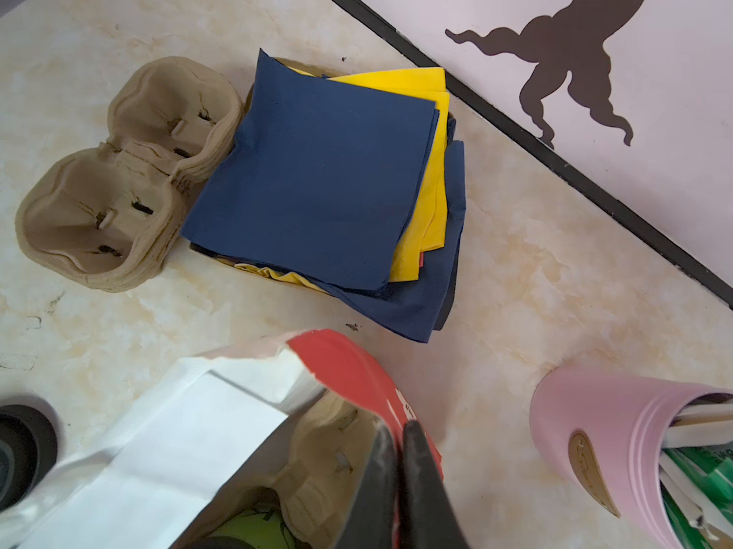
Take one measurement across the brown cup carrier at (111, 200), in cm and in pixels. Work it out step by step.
Actual size: about 21.7 cm
Edges: (66, 277), (194, 61)
Apparent size = sqrt((194 - 66)^2 + (277 - 61)^2) = 251 px
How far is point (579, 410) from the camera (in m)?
0.28
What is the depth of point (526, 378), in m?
0.36
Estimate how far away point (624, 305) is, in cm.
38.8
